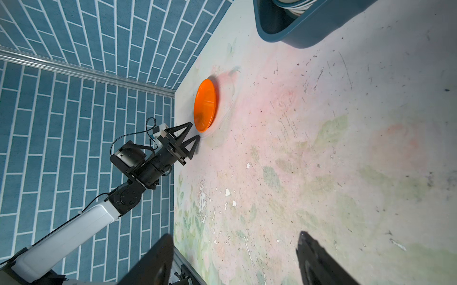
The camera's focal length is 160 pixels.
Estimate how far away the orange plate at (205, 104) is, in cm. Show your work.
Real span ≈ 14.9 cm
Edges: (203, 131), (207, 79)
Apparent span = √((207 - 203)² + (131 - 79)²) = 52 px
Depth = focal length × real span / apparent span = 160 × 14.9 / 52 = 45.8 cm
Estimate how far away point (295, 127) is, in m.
0.249
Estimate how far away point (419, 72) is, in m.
0.147
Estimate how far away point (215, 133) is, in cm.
46.1
